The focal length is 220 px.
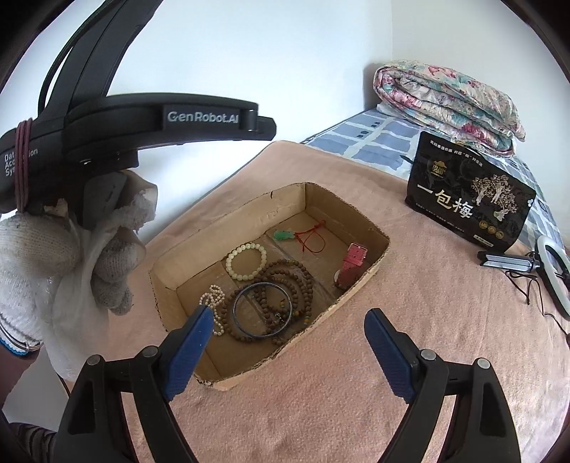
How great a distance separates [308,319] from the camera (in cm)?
23.8

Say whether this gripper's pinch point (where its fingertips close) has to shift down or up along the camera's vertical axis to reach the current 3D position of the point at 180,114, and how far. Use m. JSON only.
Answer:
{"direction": "up", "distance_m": 0.085}

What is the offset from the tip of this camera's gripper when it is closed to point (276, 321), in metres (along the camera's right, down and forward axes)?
(-0.013, 0.048, 0.114)

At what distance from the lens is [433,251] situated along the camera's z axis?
298mm

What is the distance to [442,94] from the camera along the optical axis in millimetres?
574

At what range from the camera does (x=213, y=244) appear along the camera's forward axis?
289 millimetres

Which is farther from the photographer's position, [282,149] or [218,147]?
[282,149]

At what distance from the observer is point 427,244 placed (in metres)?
0.31

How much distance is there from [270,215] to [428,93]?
91.6cm

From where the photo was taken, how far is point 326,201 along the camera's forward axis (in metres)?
0.32

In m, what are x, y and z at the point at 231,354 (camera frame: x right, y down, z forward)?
(-0.063, 0.122, 0.221)

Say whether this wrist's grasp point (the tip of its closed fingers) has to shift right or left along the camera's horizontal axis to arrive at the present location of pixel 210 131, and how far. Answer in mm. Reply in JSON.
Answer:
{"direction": "left", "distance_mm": 32}

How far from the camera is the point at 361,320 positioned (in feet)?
0.80

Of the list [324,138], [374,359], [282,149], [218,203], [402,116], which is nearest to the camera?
[374,359]

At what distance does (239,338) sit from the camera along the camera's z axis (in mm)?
230

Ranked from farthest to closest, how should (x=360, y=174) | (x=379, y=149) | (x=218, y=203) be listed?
1. (x=379, y=149)
2. (x=360, y=174)
3. (x=218, y=203)

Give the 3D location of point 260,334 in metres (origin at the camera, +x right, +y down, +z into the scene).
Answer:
(-0.030, 0.100, 0.235)

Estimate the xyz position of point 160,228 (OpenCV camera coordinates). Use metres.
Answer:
(-0.249, -0.037, 0.383)

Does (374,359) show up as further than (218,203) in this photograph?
No

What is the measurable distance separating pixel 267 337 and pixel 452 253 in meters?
0.32

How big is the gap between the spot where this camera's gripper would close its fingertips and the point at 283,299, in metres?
0.14

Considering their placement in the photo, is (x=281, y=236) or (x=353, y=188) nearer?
(x=281, y=236)

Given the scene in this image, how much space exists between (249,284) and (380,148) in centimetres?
54.5

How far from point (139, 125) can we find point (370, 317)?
132 mm

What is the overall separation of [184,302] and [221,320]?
6.2 cm

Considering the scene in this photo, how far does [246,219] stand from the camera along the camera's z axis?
0.31 m

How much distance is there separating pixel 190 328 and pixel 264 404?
167 mm
